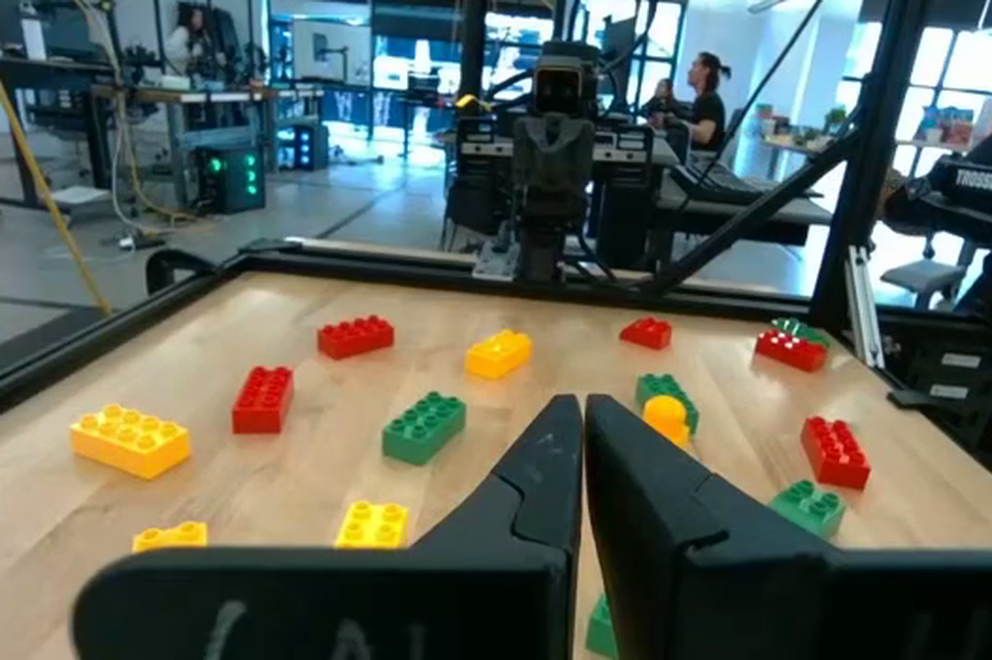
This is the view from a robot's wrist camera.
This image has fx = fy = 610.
Q: Looking at the gripper camera image, is the green block at <421, 430> wider than 0.015 m?
A: Yes
Q: left or right: which way does the red block at <828, 442> go to reach the green block at <421, 430>?
A: Left
Q: Check this for me: is the red block at <828, 442> narrower than 0.02 m?
A: No
